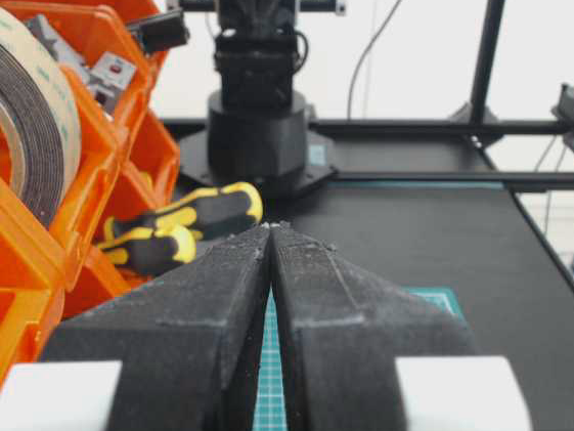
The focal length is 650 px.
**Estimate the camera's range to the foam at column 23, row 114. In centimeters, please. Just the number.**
23.8

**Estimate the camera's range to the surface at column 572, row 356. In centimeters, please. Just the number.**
57.5

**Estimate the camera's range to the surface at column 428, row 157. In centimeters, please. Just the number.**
91.6

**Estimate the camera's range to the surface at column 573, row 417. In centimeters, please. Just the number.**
51.4

